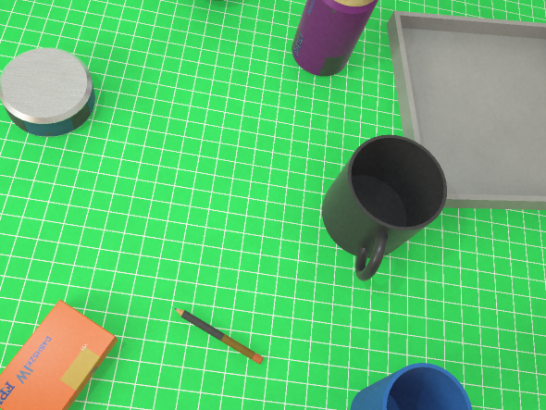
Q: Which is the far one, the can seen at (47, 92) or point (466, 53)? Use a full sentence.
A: Between point (466, 53) and the can seen at (47, 92), the one that lies farther from the camera is point (466, 53).
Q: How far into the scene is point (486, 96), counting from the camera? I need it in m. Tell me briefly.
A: Point (486, 96) has a depth from the camera of 0.646 m.
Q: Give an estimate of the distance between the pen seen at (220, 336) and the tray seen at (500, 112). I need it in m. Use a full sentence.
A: Between the pen seen at (220, 336) and the tray seen at (500, 112), the distance is 0.409 m.
